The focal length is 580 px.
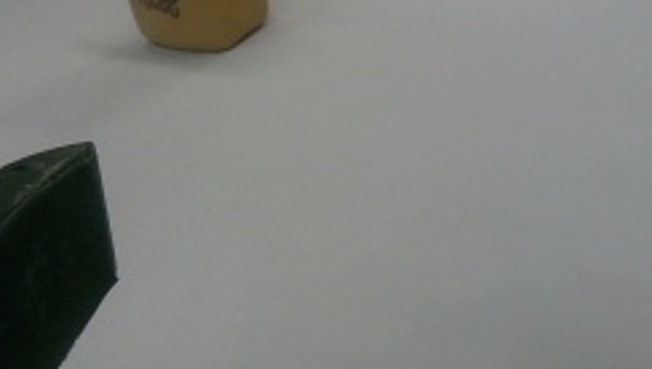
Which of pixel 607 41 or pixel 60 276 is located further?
pixel 607 41

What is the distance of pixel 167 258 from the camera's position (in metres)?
0.216

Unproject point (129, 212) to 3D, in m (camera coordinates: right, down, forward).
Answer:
(-0.080, 0.011, 0.242)

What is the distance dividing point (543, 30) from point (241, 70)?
0.170m

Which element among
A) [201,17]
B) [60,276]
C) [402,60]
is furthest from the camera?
[201,17]

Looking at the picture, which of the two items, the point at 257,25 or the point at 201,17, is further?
the point at 257,25

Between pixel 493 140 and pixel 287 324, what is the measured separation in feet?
0.386

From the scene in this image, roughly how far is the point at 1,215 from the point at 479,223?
16.2cm

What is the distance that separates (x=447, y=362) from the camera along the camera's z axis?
16.0 cm

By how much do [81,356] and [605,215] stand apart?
0.581 ft

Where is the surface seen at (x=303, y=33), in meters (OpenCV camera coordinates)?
(-0.013, -0.094, 0.361)

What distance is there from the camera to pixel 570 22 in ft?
1.030

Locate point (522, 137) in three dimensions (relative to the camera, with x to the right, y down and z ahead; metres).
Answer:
(0.082, -0.019, 0.237)

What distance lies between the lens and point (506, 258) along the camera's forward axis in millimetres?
186

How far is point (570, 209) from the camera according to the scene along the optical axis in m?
0.198

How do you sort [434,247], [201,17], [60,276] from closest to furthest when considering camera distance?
[60,276], [434,247], [201,17]

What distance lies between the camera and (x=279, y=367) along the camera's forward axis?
170 mm

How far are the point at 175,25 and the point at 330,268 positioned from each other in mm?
216

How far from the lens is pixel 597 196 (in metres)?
0.201

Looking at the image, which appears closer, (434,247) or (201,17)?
(434,247)

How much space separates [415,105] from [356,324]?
129 millimetres

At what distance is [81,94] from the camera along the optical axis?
13.36 inches

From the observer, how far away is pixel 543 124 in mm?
242
